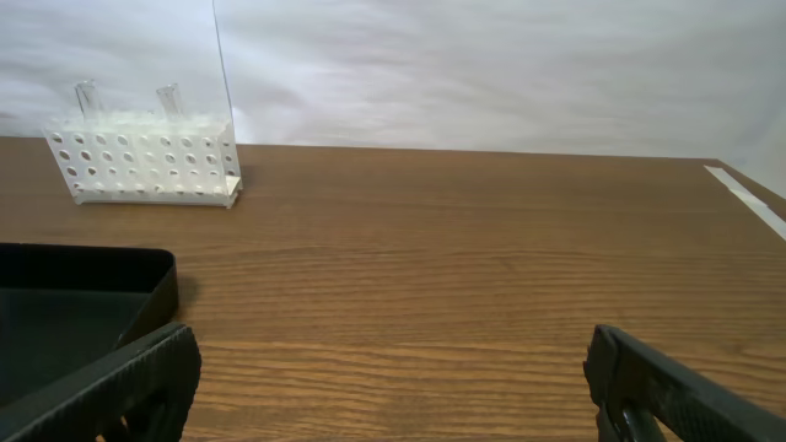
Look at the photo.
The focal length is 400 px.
Q1. Determine the axial distance between the fingertips and the white perforated plastic rack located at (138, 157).
[A] 0.335 m
[B] 0.183 m
A1. [A]

Q2. Estimate how far the white perforated plastic rack sits to the left or right of the gripper tips.
[A] 0.279 m right
[B] 0.279 m left
A2. [B]

